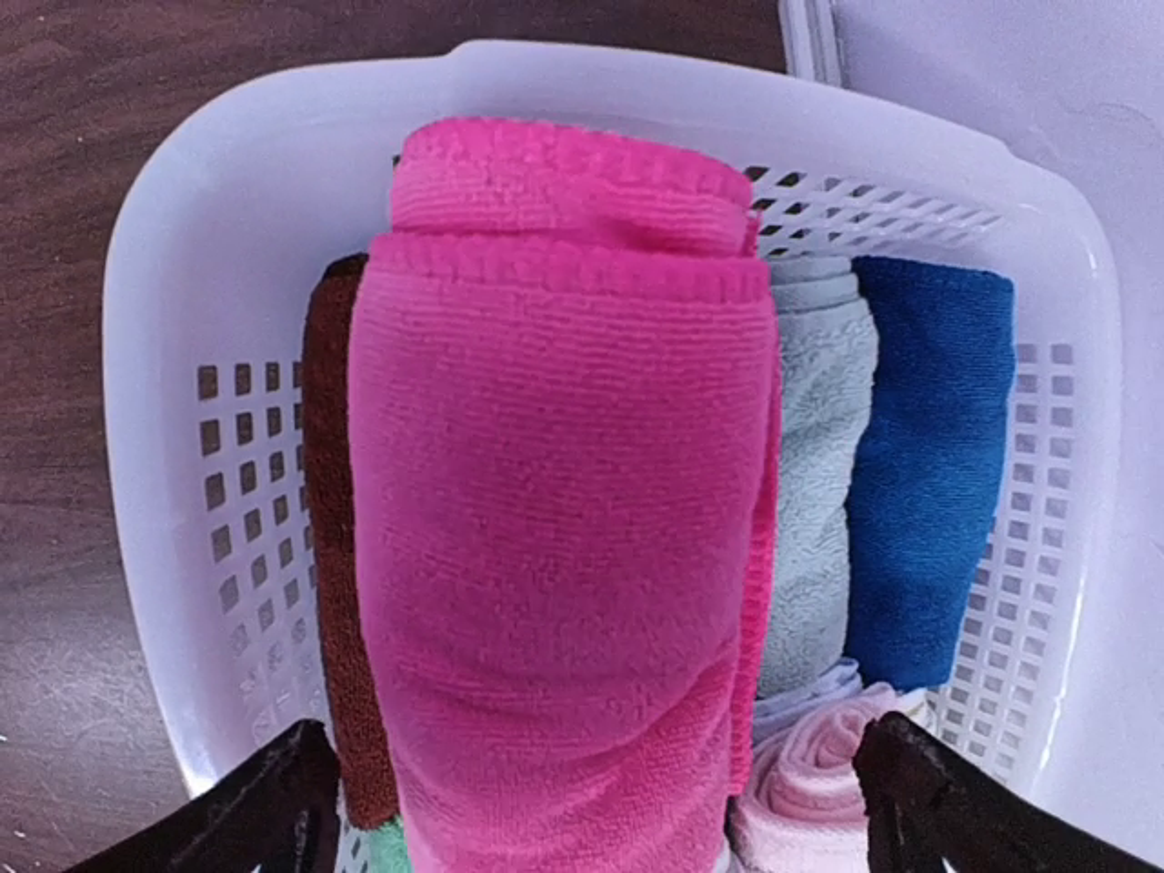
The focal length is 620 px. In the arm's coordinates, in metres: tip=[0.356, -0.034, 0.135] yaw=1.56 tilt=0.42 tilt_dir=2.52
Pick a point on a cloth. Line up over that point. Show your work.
Cloth: pixel (797, 819)
Going straight down, the gripper lands at: (601, 762)
Offset right in the image ~ 0.055 m
Offset up in the image ~ -0.045 m
Image right, in the arm's axes = (cos(yaw), sin(yaw)) = (cos(1.56), sin(1.56)) = (0.011, 1.000)
Image up, in the arm's axes = (-sin(yaw), cos(yaw)) = (-1.000, 0.011)
Move = offset right * image right + offset up * image up = 0.055 * (0.011, 1.000) + (-0.045) * (-1.000, 0.011) = (0.046, 0.055) m
New position = tip + move = (0.356, -0.034) + (0.046, 0.055) = (0.402, 0.021) m
Distance to move = sqrt(0.046**2 + 0.055**2) = 0.072 m
Lined up before moving (within 0.02 m)? 0.072 >= 0.02, so no
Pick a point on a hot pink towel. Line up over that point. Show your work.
Hot pink towel: pixel (564, 381)
Going straight down, the gripper lands at: (601, 762)
Offset right in the image ~ -0.007 m
Offset up in the image ~ 0.063 m
Image right, in the arm's axes = (cos(yaw), sin(yaw)) = (cos(1.56), sin(1.56)) = (0.011, 1.000)
Image up, in the arm's axes = (-sin(yaw), cos(yaw)) = (-1.000, 0.011)
Move = offset right * image right + offset up * image up = -0.007 * (0.011, 1.000) + 0.063 * (-1.000, 0.011) = (-0.063, -0.006) m
New position = tip + move = (0.356, -0.034) + (-0.063, -0.006) = (0.293, -0.040) m
Distance to move = sqrt((-0.063)**2 + (-0.006)**2) = 0.063 m
Lined up before moving (within 0.02 m)? 0.063 >= 0.02, so no
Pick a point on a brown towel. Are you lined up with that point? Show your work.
Brown towel: pixel (370, 782)
Going straight down, the gripper lands at: (601, 762)
Offset right in the image ~ -0.049 m
Offset up in the image ~ -0.037 m
Image right, in the arm's axes = (cos(yaw), sin(yaw)) = (cos(1.56), sin(1.56)) = (0.011, 1.000)
Image up, in the arm's axes = (-sin(yaw), cos(yaw)) = (-1.000, 0.011)
Move = offset right * image right + offset up * image up = -0.049 * (0.011, 1.000) + (-0.037) * (-1.000, 0.011) = (0.036, -0.049) m
New position = tip + move = (0.356, -0.034) + (0.036, -0.049) = (0.392, -0.083) m
Distance to move = sqrt(0.036**2 + (-0.049)**2) = 0.061 m
Lined up (within 0.02 m)? 0.061 >= 0.02, so no
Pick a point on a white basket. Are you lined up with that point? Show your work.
White basket: pixel (264, 190)
Going straight down, the gripper lands at: (601, 762)
Offset right in the image ~ -0.055 m
Offset up in the image ~ 0.098 m
Image right, in the arm's axes = (cos(yaw), sin(yaw)) = (cos(1.56), sin(1.56)) = (0.011, 1.000)
Image up, in the arm's axes = (-sin(yaw), cos(yaw)) = (-1.000, 0.011)
Move = offset right * image right + offset up * image up = -0.055 * (0.011, 1.000) + 0.098 * (-1.000, 0.011) = (-0.099, -0.054) m
New position = tip + move = (0.356, -0.034) + (-0.099, -0.054) = (0.257, -0.088) m
Distance to move = sqrt((-0.099)**2 + (-0.054)**2) = 0.113 m
Lined up (within 0.02 m)? 0.113 >= 0.02, so no
